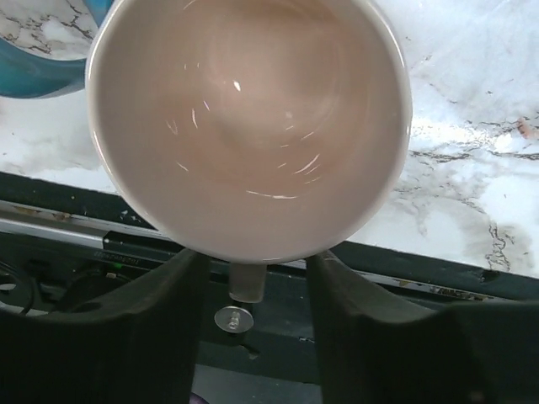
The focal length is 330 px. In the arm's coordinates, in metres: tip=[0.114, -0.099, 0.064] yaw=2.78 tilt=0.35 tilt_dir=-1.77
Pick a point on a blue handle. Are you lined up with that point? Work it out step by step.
Blue handle: at (29, 76)
Spot straight below the gripper: (266, 189)
Offset right in the picture: about -0.051 m
Offset up in the picture: about 0.079 m
Picture right, in the arm's axes = (cos(yaw), sin(yaw)) = (cos(2.78), sin(2.78)) = (-0.935, 0.354)
Picture up, in the arm's axes = (-sin(yaw), cos(yaw)) = (-0.354, -0.935)
Move = offset right * picture right + offset up * picture up = -0.051 * (-0.935, 0.354) + 0.079 * (-0.354, -0.935) = (0.020, -0.092) m
Goal = tip + move = (0.114, -0.099) + (0.020, -0.092) = (0.134, -0.191) m
Distance to move = sqrt(0.020^2 + (-0.092)^2) = 0.094 m
Lined up (within 0.02 m)? 0.094 >= 0.02, so no
